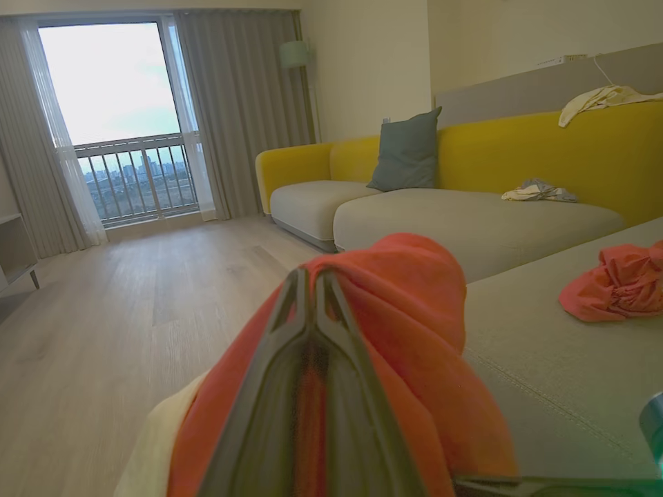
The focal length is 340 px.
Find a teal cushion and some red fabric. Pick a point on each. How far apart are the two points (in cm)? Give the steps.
Teal cushion: at (407, 145), depth ≈ 186.9 cm
Red fabric: at (616, 292), depth ≈ 45.1 cm
Difference in the image plane ≈ 59.1 cm
Depth difference = 186.9 - 45.1 = 141.8 cm
Distance = √(difference in the image plane² + depth difference²) = √(59.1² + 141.8²) = 153.6 cm
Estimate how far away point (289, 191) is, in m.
2.517
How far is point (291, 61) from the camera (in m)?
3.331
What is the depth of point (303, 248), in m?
2.241
